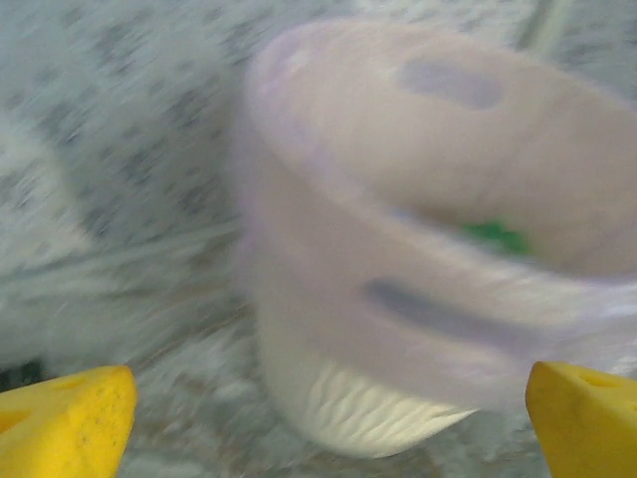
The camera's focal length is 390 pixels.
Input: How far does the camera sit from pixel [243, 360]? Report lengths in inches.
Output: 16.0 inches.
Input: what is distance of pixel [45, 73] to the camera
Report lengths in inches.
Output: 12.8 inches.
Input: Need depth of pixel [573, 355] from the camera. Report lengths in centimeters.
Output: 15.1 centimeters.
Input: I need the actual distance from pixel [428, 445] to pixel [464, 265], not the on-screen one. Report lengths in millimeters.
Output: 319 millimeters.
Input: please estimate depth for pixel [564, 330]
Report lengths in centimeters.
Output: 14.0 centimeters.
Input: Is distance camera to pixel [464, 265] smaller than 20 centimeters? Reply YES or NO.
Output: YES.
